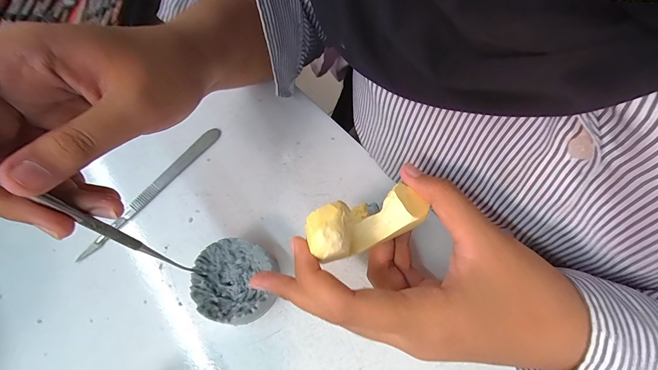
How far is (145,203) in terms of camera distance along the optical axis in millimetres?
242

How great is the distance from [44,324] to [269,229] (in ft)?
0.524

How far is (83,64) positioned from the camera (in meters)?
0.129

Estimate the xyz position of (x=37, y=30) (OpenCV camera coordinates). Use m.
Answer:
(-0.113, -0.060, 0.119)

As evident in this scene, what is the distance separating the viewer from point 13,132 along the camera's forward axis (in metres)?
0.131

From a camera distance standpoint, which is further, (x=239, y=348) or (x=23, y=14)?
(x=23, y=14)

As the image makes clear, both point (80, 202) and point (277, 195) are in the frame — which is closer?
point (80, 202)

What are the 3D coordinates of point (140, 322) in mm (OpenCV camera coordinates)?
(-125, 91, 205)

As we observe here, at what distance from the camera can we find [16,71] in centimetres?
11.7

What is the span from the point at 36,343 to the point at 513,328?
28.6 centimetres

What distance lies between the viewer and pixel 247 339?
19.8cm

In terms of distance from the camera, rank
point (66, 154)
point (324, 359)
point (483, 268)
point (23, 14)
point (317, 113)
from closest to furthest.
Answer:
point (66, 154)
point (483, 268)
point (324, 359)
point (317, 113)
point (23, 14)

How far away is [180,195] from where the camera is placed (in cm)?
24.4

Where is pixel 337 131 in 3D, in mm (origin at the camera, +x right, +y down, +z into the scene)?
(8, -46, 266)

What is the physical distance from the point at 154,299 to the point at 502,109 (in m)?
0.239

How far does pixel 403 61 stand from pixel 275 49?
0.105 m

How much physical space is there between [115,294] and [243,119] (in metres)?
0.166

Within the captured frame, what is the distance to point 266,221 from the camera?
234 millimetres

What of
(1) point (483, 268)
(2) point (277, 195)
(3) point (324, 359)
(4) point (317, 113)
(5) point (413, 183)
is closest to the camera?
(1) point (483, 268)

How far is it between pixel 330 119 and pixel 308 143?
31 millimetres

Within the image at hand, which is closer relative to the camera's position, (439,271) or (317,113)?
(439,271)

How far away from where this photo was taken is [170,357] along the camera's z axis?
0.196 m

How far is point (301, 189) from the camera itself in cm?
24.4
